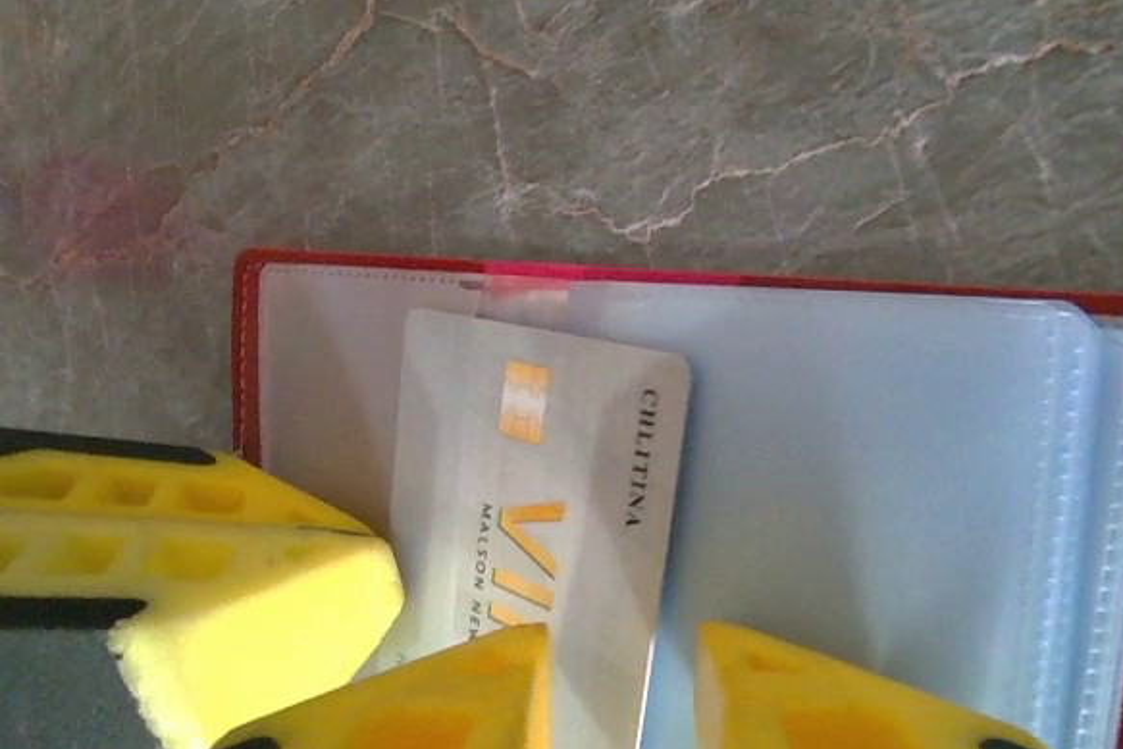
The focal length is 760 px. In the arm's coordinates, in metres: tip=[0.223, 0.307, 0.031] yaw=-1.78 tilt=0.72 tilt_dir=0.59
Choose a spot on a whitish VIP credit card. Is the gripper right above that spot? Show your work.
Whitish VIP credit card: at (536, 459)
Going straight down, the gripper lands at: (652, 646)
Gap right in the image ≈ -0.018 m
Gap up in the image ≈ 0.024 m
Image right, in the arm's axes = (cos(yaw), sin(yaw)) = (cos(-1.78), sin(-1.78)) = (-0.208, -0.978)
Image up, in the arm's axes = (-sin(yaw), cos(yaw)) = (0.978, -0.208)
Move = gap right × image right + gap up × image up = -0.018 × (-0.208, -0.978) + 0.024 × (0.978, -0.208) = (0.027, 0.013) m
Target = tip + move = (0.223, 0.307) + (0.027, 0.013) = (0.250, 0.320) m
Length of the move = √(0.027² + 0.013²) = 0.030 m
Lined up (within 0.02 m)? 0.030 ≥ 0.02, so no
